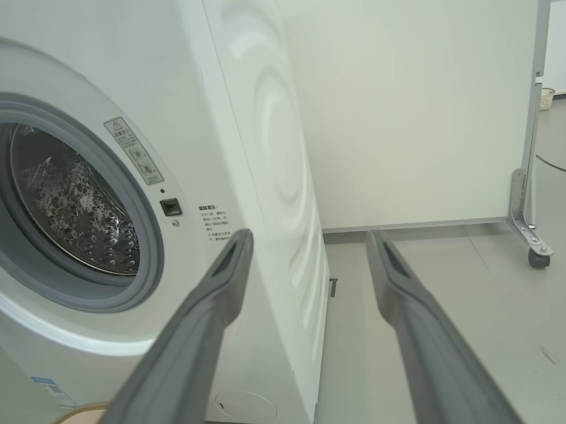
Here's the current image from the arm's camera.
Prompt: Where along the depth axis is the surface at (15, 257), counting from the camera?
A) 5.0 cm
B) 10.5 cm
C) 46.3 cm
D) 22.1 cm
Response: C

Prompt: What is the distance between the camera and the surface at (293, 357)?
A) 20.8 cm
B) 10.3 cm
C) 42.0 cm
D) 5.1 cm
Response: C

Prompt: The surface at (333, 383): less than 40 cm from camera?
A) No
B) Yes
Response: A

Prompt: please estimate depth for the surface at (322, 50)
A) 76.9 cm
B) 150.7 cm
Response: A

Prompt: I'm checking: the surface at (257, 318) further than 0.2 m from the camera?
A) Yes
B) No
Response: A

